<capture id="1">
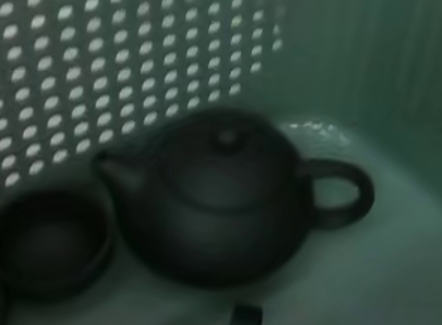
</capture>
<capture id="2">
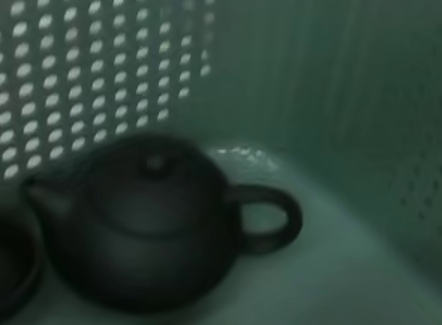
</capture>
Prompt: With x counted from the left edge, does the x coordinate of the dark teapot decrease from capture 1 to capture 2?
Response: Yes

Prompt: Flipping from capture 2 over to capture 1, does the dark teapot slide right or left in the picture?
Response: Right

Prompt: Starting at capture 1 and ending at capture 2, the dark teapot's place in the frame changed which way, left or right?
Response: Left

